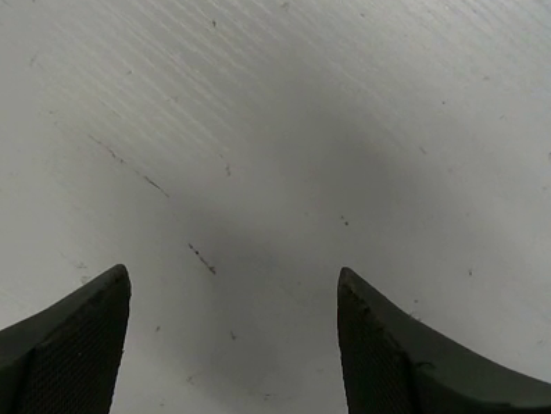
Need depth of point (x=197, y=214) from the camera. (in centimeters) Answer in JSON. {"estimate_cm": 21}
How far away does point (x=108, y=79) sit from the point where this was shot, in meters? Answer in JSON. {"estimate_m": 0.19}
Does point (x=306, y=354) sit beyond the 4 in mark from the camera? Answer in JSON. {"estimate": true}
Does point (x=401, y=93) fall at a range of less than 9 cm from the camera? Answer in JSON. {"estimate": false}
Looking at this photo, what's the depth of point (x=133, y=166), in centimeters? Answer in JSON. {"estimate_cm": 21}
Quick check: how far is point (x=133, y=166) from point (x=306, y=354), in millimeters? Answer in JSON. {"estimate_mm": 104}
